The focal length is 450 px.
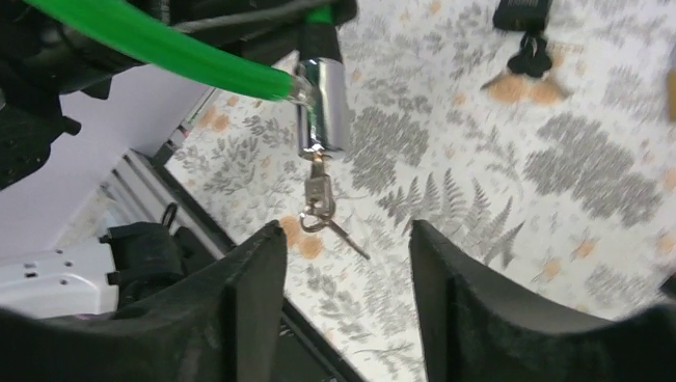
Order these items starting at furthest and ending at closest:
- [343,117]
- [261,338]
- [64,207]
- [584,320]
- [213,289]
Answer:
[64,207] > [343,117] > [261,338] > [213,289] > [584,320]

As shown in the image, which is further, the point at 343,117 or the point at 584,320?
the point at 343,117

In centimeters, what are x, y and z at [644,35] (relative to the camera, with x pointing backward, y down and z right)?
(-43.4, -15.6, 30.8)

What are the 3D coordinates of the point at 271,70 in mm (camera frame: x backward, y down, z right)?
(-162, -44, -24)

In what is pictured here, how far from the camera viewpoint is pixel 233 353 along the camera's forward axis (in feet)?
0.278

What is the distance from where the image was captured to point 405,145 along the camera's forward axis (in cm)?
51.7

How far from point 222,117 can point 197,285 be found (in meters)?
0.610

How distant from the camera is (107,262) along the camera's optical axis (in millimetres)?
439

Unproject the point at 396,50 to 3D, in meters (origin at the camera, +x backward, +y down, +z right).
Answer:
(-0.568, -0.180, 0.075)

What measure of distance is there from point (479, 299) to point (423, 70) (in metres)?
0.493

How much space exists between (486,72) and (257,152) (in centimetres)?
31.3

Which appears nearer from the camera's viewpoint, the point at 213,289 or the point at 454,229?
the point at 213,289

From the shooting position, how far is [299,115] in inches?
7.06

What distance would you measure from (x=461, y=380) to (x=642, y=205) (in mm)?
397

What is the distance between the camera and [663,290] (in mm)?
358

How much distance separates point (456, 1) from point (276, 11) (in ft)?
1.404

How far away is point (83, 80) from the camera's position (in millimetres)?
271

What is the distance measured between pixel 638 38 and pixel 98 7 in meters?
0.495

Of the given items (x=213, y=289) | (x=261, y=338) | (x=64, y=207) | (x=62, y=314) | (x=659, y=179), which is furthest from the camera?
(x=64, y=207)

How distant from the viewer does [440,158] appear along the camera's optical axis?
0.492 m

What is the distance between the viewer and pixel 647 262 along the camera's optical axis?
0.375 m

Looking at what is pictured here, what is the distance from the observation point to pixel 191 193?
0.648 metres
